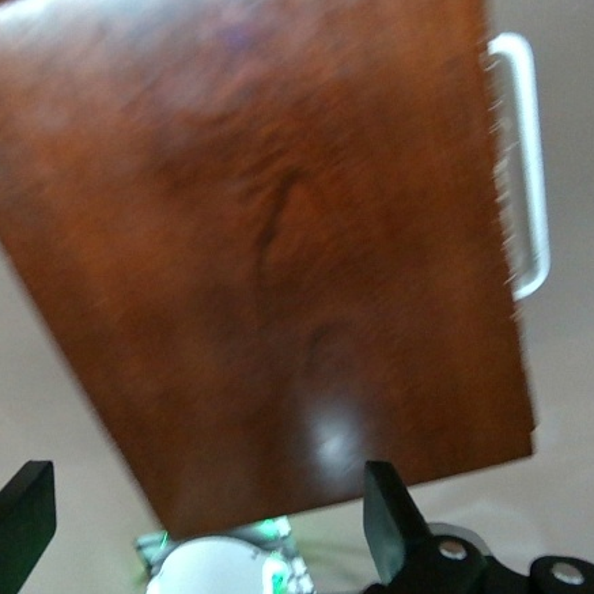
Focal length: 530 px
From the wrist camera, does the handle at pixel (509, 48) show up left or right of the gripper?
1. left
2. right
2

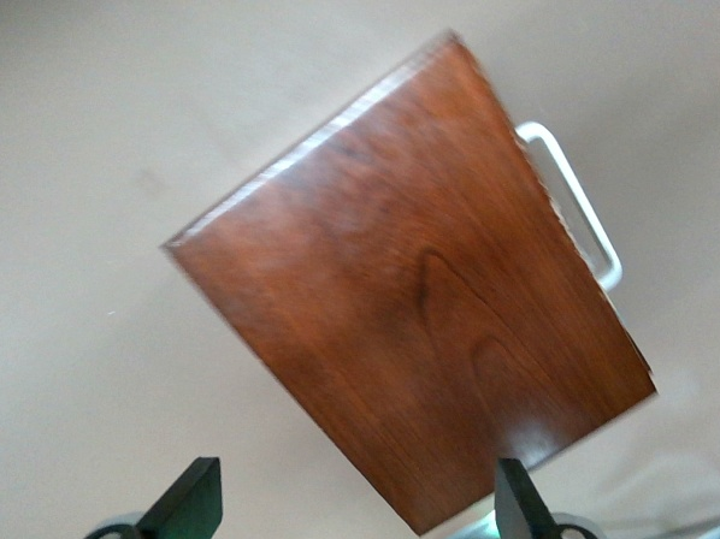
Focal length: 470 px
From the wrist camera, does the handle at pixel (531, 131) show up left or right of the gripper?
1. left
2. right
2

